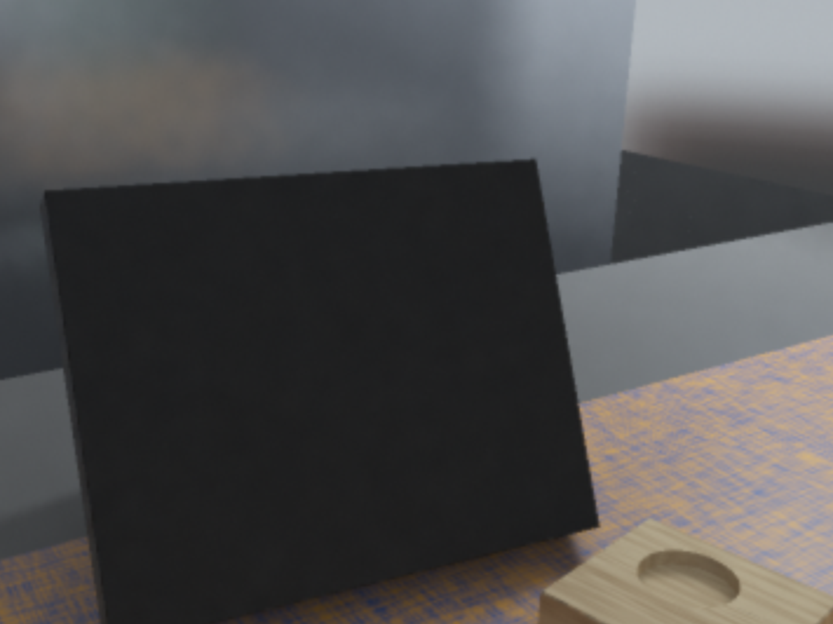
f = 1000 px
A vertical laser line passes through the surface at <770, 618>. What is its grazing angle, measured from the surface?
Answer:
90°
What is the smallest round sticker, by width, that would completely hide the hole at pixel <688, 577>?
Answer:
2.8 centimetres
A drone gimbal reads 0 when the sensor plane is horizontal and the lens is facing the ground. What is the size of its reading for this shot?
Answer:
71°
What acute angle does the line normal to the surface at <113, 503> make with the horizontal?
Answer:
26°
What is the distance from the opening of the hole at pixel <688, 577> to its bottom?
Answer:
0.5 centimetres
